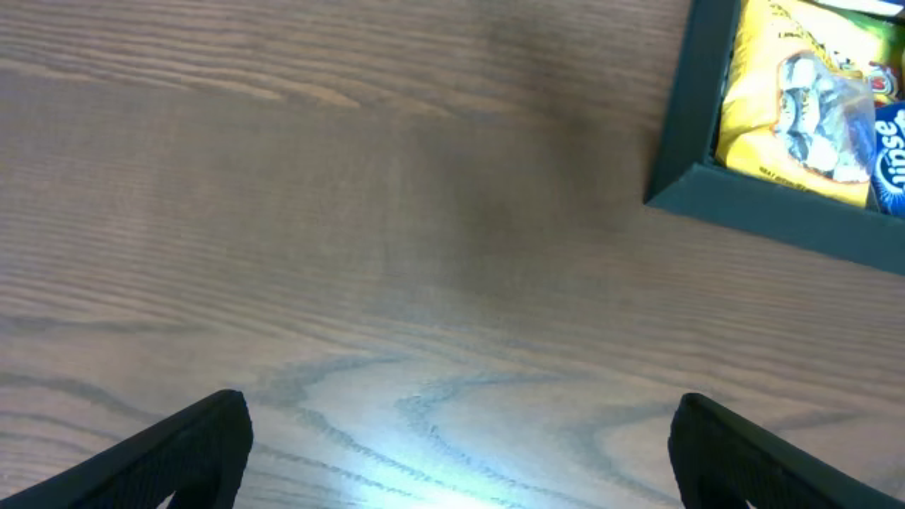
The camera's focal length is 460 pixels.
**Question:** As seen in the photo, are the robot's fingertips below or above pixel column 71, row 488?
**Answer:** above

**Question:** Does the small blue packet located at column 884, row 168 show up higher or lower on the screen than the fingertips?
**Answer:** higher

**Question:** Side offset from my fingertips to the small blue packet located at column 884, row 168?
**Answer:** right: 25.5cm

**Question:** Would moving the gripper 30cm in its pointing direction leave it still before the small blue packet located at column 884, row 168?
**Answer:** nope

